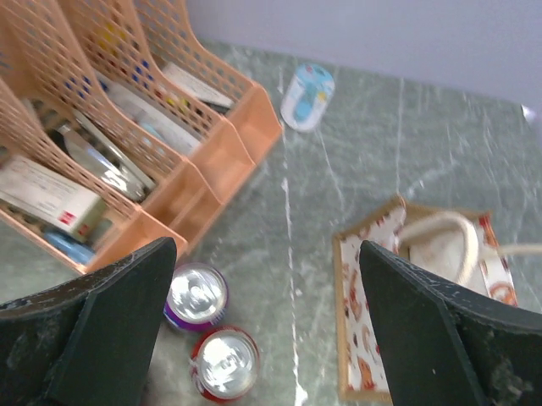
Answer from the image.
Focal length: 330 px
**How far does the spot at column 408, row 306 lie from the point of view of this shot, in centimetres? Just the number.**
9.9

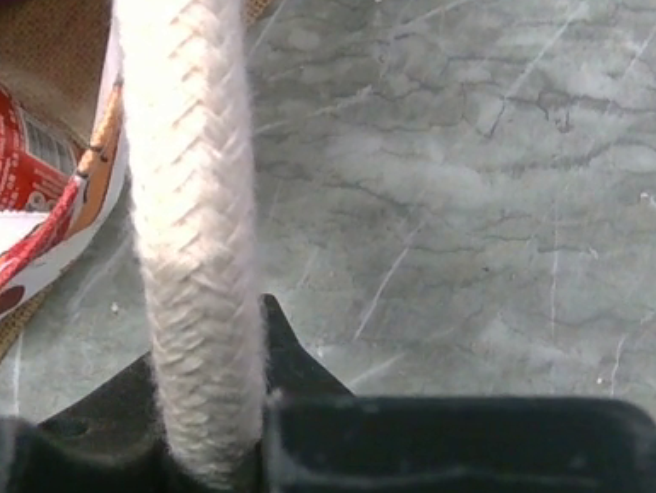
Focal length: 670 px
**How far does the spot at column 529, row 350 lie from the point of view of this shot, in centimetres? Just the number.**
19.8

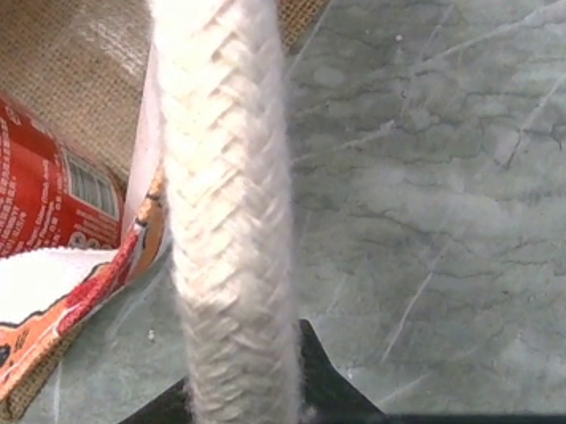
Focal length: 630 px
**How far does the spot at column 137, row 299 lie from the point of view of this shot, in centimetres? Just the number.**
21.3

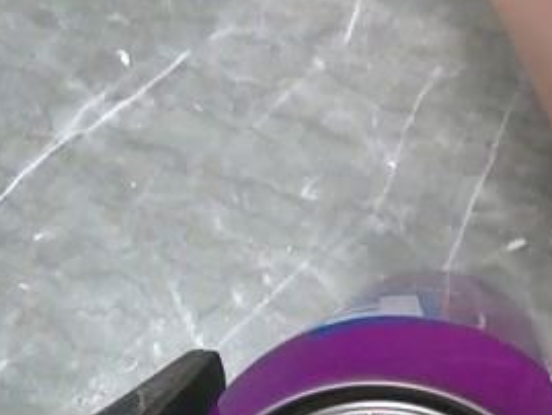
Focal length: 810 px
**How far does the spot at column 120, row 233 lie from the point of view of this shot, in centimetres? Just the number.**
22.8

